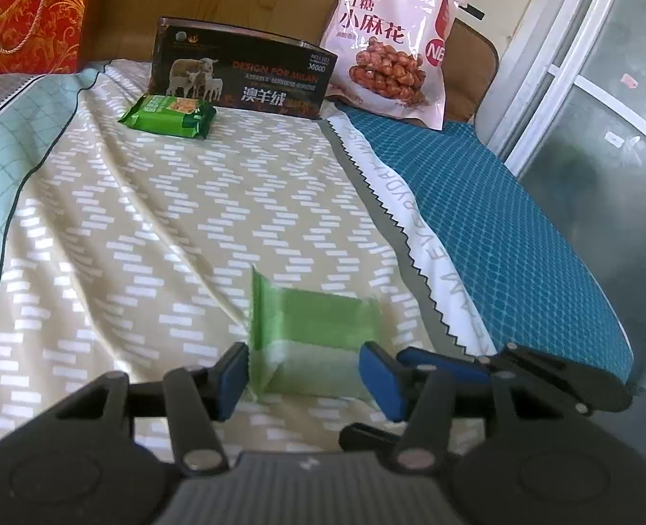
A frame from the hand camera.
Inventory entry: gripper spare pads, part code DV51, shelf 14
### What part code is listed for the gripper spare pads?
DV51

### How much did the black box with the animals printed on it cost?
I can't tell what the box cost from a photo.

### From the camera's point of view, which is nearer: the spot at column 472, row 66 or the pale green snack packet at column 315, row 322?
pale green snack packet at column 315, row 322

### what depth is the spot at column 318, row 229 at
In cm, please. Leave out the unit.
25

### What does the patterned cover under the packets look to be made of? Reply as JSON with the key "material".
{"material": "fabric"}

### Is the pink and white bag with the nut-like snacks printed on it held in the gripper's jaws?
No, it's at the back.

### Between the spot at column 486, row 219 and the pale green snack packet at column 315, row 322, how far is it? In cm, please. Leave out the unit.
28

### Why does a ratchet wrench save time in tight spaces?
It turns the fastener one way and swings back freely, so you don't have to lift it off and reset it each stroke.

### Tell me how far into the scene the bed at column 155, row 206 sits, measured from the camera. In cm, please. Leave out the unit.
20

